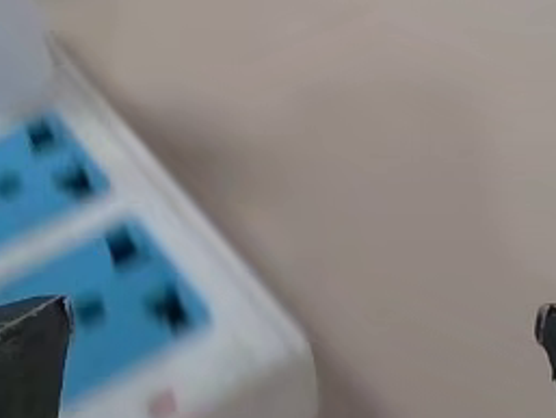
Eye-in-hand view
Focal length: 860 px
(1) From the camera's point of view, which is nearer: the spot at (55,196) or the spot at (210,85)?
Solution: The spot at (55,196).
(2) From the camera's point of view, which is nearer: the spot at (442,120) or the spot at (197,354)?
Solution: The spot at (197,354).
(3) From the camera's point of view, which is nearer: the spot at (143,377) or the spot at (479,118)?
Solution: The spot at (143,377).
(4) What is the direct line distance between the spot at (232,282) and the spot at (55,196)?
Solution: 4.6 centimetres.
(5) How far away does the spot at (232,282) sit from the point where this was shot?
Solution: 16.3 centimetres.
